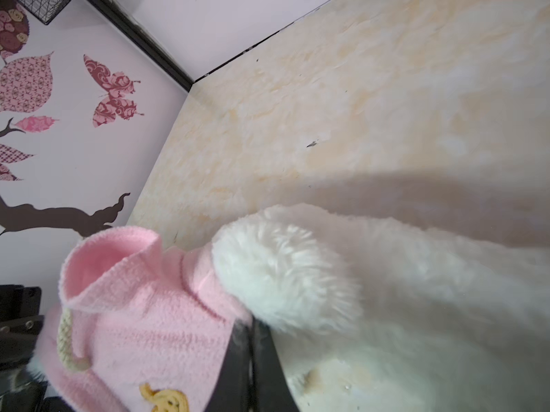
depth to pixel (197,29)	580 mm
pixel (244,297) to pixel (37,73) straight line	761 mm
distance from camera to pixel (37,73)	486 mm
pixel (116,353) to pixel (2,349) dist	97 mm
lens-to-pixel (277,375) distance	66 mm
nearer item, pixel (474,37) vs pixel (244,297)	pixel (244,297)
